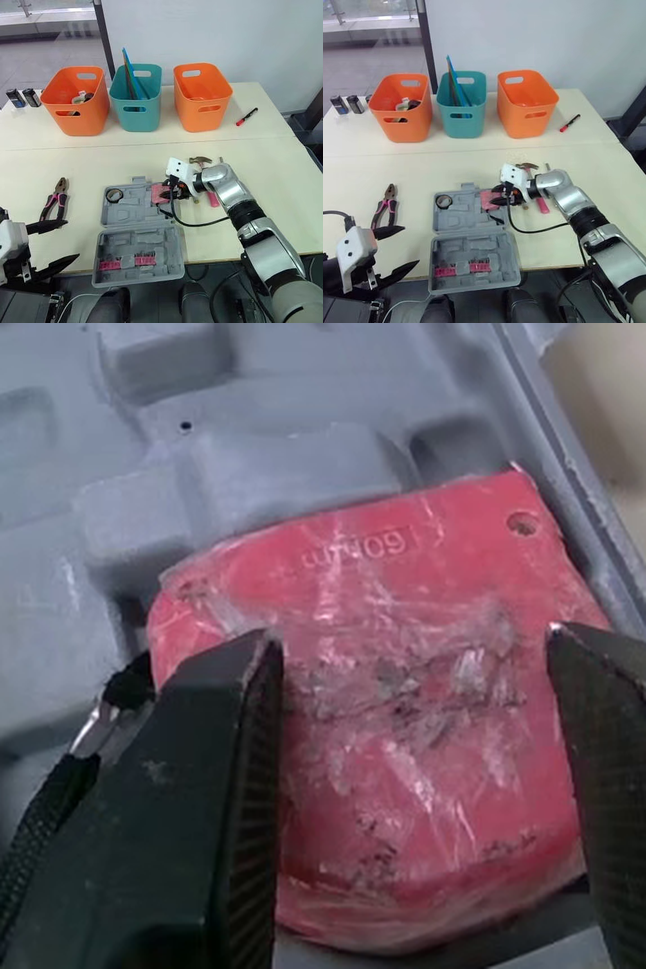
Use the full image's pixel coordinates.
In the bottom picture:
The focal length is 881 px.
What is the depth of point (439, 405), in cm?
14.1
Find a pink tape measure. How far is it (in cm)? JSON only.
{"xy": [394, 722], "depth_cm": 10.2}
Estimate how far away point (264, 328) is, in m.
0.150
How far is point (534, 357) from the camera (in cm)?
13.3
